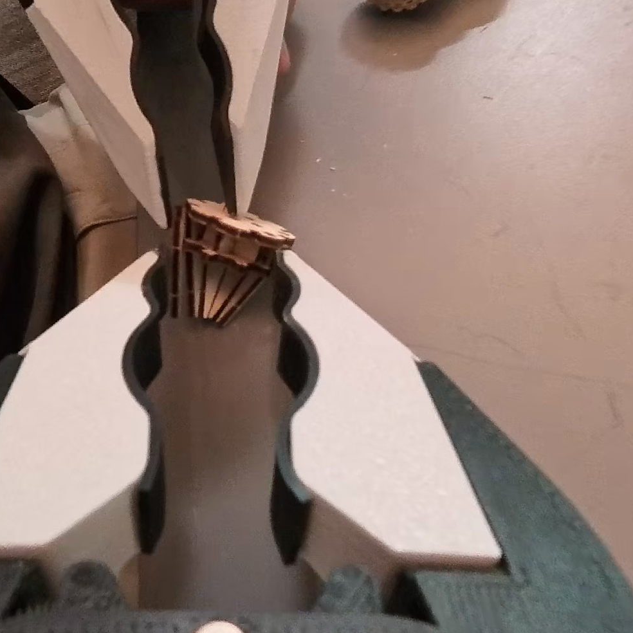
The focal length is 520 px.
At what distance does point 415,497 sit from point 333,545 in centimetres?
1.3

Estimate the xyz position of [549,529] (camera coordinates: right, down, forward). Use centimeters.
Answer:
(2.8, 2.7, 7.3)

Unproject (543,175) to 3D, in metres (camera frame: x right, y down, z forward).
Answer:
(0.059, -0.039, 0.154)

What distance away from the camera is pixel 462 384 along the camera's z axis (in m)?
0.144

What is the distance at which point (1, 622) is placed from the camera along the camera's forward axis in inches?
2.03

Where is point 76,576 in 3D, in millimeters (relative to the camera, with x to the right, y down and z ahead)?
(-28, 30, 56)

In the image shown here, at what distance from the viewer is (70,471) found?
0.223 ft

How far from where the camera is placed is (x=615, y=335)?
0.140 metres

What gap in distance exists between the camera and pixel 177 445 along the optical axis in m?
0.156

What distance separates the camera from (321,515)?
0.072 m

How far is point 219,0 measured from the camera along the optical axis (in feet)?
0.422

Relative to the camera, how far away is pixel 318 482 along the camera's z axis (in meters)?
0.073

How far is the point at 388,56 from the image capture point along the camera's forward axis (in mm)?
177
